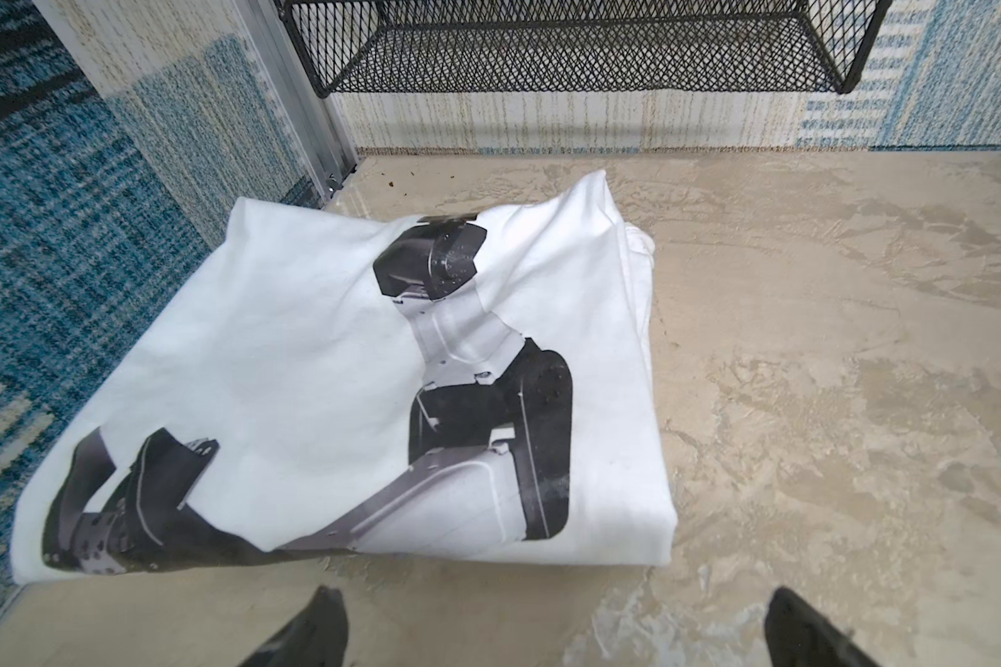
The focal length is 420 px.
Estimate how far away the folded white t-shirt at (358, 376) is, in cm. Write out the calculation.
Actual span ≈ 26.1 cm
Edge pixels: (102, 384), (651, 367)
Apparent span = √((651 − 102)² + (384 − 367)²) = 549 px
Depth = focal length × actual span / apparent span = 420 × 26.1 / 549 = 20.0 cm
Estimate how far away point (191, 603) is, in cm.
16.8
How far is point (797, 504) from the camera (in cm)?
17.5
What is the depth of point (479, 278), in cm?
24.8
